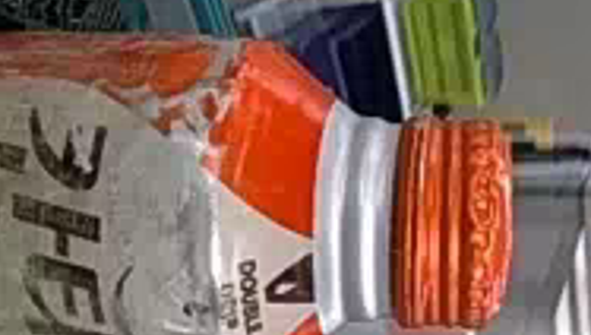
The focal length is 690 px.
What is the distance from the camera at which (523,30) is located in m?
2.049

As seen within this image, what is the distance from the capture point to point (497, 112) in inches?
86.94

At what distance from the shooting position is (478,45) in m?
1.837

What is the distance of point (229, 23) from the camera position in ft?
1.232

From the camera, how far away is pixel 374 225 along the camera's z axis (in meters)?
0.126

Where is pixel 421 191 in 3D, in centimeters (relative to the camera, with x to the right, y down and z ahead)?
(2.4, 0.4, 12.5)

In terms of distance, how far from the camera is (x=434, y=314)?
0.127 meters

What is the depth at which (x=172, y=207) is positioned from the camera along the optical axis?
118 mm

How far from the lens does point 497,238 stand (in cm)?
12.3

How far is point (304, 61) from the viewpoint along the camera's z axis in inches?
72.24
